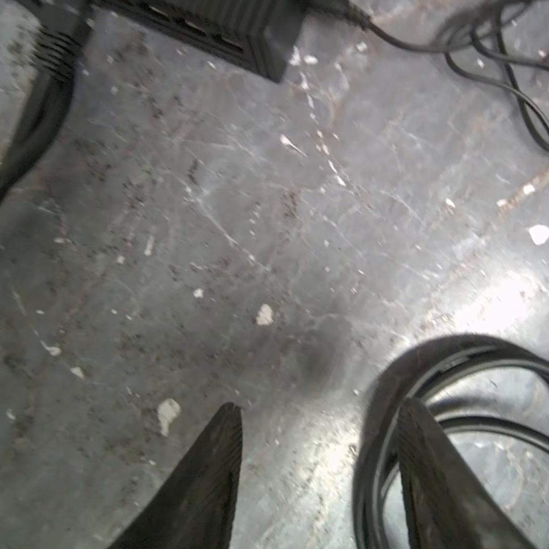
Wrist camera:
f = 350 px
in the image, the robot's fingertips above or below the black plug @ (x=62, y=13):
Below.
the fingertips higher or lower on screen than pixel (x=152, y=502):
Higher.
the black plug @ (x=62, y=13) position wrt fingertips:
8.8 cm to the left, 9.5 cm up, 8.0 cm forward.
